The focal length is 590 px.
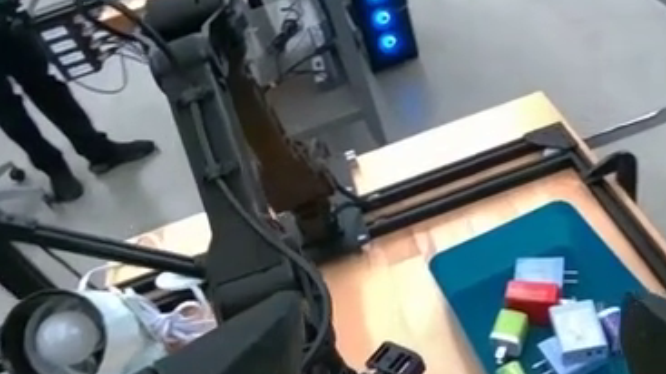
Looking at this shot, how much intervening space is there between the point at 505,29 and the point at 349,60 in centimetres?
100.2

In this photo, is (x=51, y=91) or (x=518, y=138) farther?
(x=51, y=91)

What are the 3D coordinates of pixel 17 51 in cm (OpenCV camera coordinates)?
(-118.4, -51.0, 244.5)

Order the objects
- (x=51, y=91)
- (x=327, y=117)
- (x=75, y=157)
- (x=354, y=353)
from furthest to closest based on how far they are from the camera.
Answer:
(x=75, y=157), (x=51, y=91), (x=327, y=117), (x=354, y=353)

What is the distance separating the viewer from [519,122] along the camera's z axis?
89.8cm

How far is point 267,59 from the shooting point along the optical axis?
274.4 cm

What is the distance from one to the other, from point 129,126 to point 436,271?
2731 millimetres

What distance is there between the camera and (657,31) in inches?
93.41

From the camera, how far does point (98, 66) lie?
2.053 meters

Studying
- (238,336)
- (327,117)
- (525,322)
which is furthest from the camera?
(327,117)

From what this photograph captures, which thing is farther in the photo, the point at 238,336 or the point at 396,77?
the point at 396,77

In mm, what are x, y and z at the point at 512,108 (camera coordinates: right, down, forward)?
(293, -129, 935)

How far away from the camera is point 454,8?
10.063 ft

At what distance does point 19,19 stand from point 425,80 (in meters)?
1.531

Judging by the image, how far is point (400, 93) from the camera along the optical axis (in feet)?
8.657

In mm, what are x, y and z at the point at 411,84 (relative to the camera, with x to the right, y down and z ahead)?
(360, -462, 2663)

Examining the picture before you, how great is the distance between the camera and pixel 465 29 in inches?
113.07

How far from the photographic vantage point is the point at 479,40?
2.759 m

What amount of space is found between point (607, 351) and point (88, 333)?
54.6 centimetres

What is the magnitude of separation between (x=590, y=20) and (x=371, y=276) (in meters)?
2.309

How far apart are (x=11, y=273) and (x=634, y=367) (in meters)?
0.805

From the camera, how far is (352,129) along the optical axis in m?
2.284
